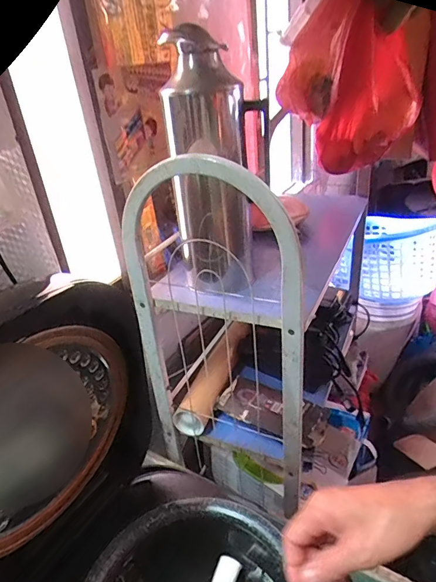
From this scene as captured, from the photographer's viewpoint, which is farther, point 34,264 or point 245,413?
point 245,413

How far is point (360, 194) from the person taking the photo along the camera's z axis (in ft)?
3.73

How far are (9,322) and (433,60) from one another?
0.95 metres

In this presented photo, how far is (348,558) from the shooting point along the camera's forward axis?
339mm

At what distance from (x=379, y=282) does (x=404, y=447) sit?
513 millimetres

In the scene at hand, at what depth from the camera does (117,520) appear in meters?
0.53

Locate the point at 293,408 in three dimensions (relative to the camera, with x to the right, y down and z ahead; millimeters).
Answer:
(125, 195, 701)

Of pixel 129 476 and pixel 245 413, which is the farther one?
pixel 245 413

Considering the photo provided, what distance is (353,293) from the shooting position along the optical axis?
4.204 feet

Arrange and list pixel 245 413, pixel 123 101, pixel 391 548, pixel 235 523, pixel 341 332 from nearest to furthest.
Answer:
pixel 391 548 → pixel 235 523 → pixel 123 101 → pixel 245 413 → pixel 341 332

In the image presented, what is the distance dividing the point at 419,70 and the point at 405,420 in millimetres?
1049

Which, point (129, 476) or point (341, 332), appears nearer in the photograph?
point (129, 476)

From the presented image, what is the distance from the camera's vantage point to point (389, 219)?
1.56 m

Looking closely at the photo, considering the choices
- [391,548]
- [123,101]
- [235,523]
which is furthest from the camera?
[123,101]

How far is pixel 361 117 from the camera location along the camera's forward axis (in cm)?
82.6

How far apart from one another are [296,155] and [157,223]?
3.335ft

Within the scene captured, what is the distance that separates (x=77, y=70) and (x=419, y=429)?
141.1 centimetres

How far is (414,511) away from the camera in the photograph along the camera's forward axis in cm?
33.8

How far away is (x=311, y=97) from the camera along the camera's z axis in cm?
74.9

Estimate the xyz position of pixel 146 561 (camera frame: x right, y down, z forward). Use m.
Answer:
(-0.091, 0.344, 0.538)

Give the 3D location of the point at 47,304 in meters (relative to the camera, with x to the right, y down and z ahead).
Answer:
(-0.156, 0.013, 0.387)

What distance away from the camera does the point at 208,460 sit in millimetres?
1091

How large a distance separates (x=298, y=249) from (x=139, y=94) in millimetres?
482
